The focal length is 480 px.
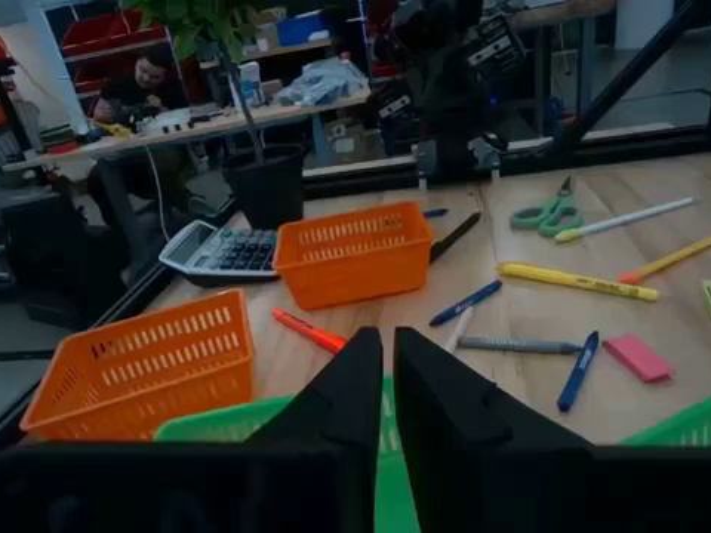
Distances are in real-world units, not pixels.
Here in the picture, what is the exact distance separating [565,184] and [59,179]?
2496 millimetres

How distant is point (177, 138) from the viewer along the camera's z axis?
2134mm

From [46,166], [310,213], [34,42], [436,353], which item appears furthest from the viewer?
[34,42]

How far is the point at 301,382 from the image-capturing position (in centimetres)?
37.8

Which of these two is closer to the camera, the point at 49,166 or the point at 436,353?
the point at 436,353

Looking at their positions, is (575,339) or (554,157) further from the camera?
(554,157)

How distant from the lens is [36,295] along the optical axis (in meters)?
2.427

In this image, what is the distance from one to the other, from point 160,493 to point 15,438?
1.415 feet

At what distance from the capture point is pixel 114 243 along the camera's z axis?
7.951ft

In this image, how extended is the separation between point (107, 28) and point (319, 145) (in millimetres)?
1666

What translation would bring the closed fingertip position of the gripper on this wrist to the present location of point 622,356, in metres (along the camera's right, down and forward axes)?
(0.180, 0.043, 0.229)

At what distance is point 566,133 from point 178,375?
23.87 inches

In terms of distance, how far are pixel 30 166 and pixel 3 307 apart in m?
0.938

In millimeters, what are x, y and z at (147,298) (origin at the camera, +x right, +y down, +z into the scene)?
(-240, 37, 549)

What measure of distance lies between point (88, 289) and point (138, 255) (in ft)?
1.451

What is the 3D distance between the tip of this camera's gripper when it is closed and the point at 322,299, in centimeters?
36.1

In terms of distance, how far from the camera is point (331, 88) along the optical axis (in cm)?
229.5

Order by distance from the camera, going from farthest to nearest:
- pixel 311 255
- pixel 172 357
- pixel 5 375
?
pixel 5 375 → pixel 311 255 → pixel 172 357

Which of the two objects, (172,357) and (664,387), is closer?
(664,387)

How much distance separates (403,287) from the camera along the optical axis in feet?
1.530

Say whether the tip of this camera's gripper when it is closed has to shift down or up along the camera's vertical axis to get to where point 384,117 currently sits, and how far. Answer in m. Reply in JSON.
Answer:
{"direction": "up", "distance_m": 0.202}

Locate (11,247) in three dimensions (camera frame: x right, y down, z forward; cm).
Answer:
(-167.8, -9.0, 229.9)

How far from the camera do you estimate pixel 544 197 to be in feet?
2.042

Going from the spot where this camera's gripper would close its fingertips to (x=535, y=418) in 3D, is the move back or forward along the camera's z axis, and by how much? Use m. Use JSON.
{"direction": "back", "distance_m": 0.044}

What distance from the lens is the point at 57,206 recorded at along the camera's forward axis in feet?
6.867

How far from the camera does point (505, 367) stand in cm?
35.3

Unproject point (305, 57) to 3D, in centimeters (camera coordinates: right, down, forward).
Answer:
(-45.3, -191.0, 436.8)
